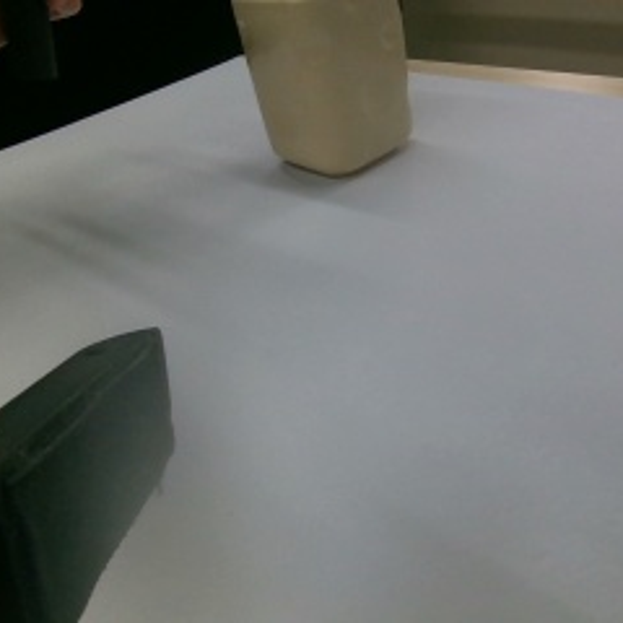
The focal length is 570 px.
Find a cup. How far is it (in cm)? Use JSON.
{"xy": [325, 84], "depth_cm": 33.3}
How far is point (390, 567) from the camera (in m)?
0.17
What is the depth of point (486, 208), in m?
0.32
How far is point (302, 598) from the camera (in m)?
0.16
